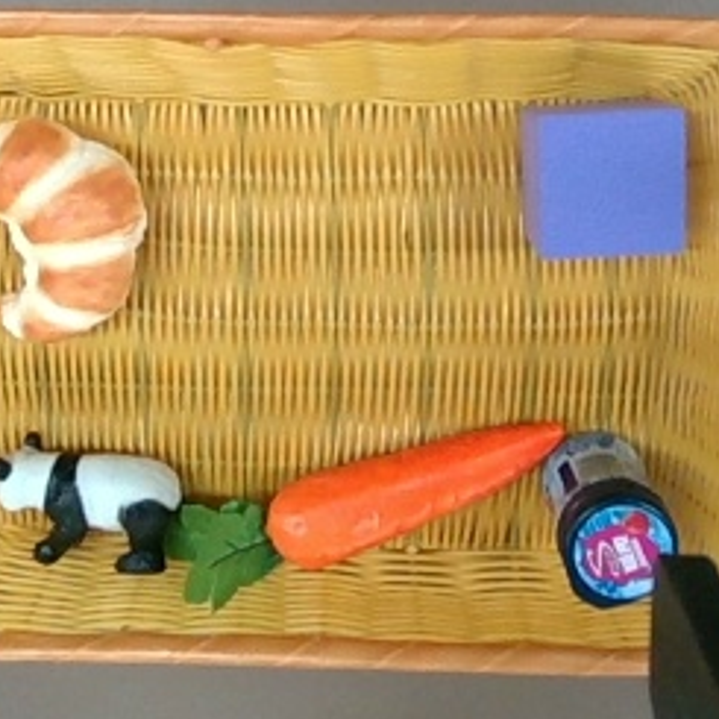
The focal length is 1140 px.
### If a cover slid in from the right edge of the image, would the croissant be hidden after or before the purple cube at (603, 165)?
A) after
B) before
A)

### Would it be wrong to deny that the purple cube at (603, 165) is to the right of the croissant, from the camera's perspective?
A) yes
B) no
A)

